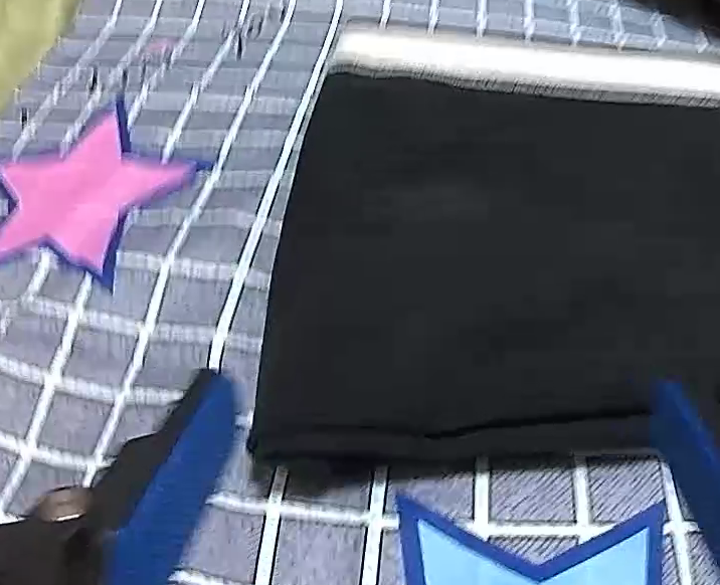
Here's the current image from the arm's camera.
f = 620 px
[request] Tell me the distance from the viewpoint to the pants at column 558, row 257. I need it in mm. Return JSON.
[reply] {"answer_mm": 277}
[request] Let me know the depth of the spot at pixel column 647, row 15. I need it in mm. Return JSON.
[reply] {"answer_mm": 496}
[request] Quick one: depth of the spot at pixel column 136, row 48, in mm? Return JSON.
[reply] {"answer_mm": 476}
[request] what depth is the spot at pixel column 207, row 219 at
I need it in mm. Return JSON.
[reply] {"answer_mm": 347}
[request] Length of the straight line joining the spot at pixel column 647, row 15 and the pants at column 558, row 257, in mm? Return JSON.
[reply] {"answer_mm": 373}
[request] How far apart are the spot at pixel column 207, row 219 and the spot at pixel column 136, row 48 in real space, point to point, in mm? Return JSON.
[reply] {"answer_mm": 233}
